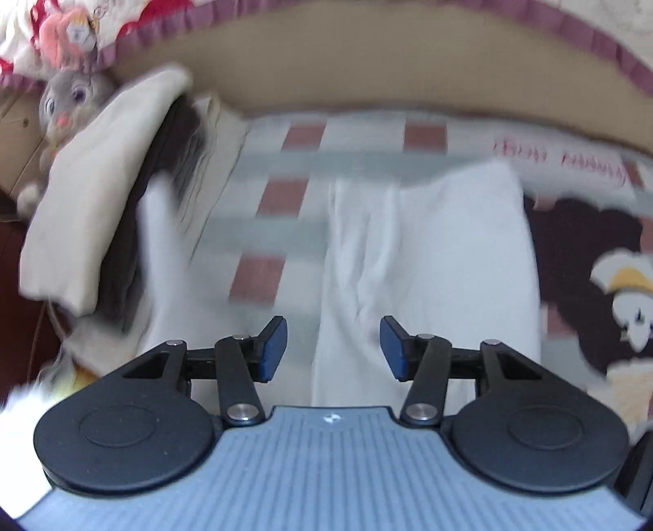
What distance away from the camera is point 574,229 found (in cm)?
33.3

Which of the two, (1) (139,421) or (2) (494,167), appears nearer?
(1) (139,421)

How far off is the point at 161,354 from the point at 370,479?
79mm

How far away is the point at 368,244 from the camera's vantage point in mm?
375

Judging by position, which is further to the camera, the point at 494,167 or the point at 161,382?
the point at 494,167

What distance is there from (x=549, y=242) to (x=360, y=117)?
0.357 metres

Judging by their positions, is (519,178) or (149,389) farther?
(519,178)

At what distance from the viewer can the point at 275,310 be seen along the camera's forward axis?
1.213 feet

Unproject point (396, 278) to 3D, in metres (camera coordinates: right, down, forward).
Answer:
(0.077, 0.014, 0.352)

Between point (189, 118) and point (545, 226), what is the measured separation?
20.98 inches

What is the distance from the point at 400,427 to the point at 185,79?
1.594 ft

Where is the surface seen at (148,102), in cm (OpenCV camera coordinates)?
(-24.7, -22.4, 31.9)

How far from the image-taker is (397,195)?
0.393 m

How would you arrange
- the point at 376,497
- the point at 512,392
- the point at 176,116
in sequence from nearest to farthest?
the point at 376,497 < the point at 512,392 < the point at 176,116

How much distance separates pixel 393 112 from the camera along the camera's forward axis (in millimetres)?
467

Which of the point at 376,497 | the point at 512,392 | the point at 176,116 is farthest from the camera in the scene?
the point at 176,116

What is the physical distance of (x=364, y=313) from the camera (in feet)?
1.133

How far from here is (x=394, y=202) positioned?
0.388 metres

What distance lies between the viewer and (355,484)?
4.5 cm

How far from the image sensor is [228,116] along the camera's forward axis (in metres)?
0.485

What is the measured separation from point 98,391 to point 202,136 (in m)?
0.462

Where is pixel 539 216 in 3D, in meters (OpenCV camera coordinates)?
(0.292, -0.070, 0.351)

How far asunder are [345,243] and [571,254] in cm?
31.6
